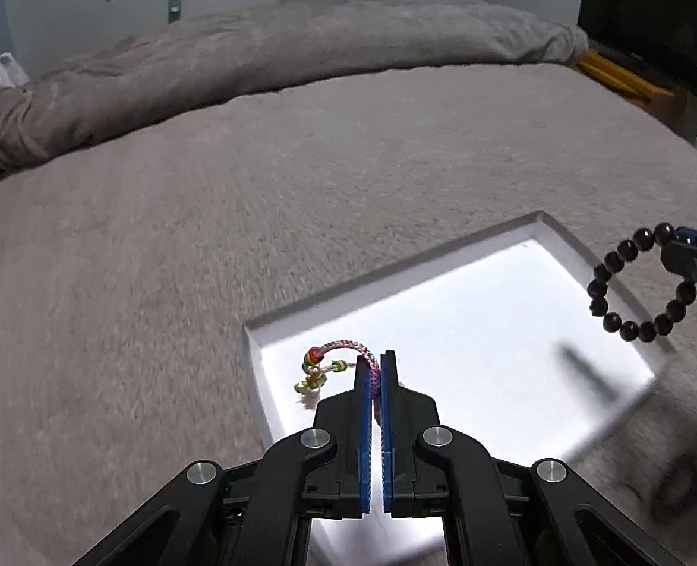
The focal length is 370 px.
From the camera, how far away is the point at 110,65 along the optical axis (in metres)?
0.633

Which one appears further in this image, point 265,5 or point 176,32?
point 265,5

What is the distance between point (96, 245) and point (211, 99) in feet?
1.235

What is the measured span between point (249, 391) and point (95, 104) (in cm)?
67.8

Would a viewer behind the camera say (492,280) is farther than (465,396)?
Yes

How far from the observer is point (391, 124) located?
0.507 m

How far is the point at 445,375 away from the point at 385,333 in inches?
2.25

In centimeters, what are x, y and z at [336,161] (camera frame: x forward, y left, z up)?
(44.8, 1.7, 15.4)

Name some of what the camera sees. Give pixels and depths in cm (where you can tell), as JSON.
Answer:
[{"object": "white tray", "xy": [556, 234], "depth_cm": 30.3}, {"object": "thin pink braided bracelet", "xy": [365, 353]}, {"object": "grey bed cover", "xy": [199, 240], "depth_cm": 36.9}]

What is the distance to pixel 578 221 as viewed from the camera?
35.2 cm

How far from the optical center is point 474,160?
17.12 inches

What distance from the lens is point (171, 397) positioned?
0.255 metres

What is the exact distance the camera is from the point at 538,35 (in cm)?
69.3

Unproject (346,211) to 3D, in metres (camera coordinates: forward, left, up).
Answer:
(0.383, 0.002, 0.076)

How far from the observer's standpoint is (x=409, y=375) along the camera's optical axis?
0.258 meters

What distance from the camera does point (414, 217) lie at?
368 mm

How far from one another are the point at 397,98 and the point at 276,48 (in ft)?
0.868

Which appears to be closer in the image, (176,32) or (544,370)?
(544,370)
